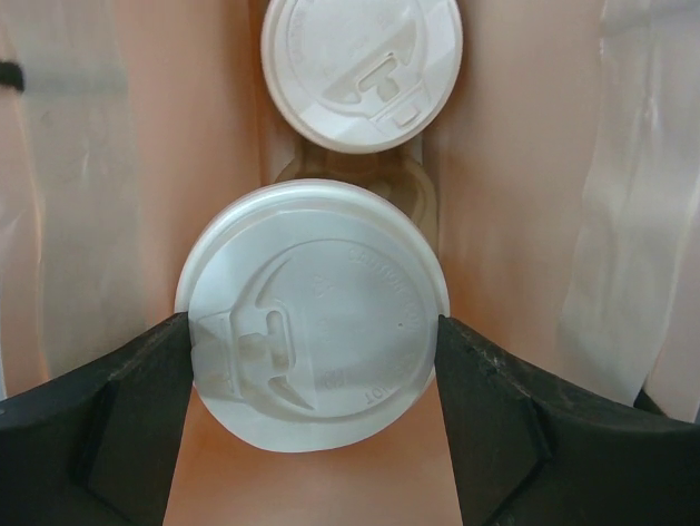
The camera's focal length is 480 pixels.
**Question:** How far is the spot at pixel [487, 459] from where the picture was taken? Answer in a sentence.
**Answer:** Seen from the camera, the spot at pixel [487, 459] lies at a depth of 10.1 centimeters.

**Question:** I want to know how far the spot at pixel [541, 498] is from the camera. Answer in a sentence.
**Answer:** Along the camera's viewing axis, the spot at pixel [541, 498] is 7.7 centimeters out.

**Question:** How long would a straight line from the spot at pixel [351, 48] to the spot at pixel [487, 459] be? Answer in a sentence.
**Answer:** In the real scene, the spot at pixel [351, 48] and the spot at pixel [487, 459] are separated by 16.0 centimeters, point to point.

